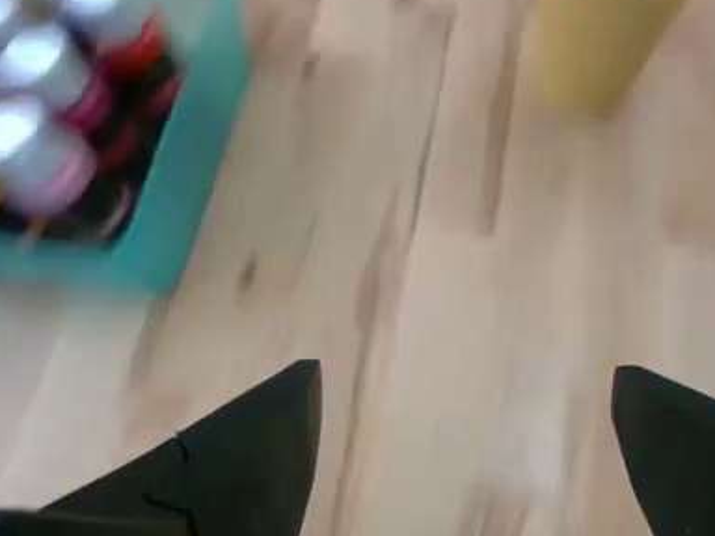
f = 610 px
**Question:** If this photo were printed and then turned round through a half circle, which side would the green tray @ (177, 166) be on, left or right?
A. left B. right
**Answer:** B. right

**Question:** If the gripper and the yellow cup @ (606, 26) were listed in the camera's left-to-right order, would the yellow cup @ (606, 26) come first?
A. no B. yes
**Answer:** A. no

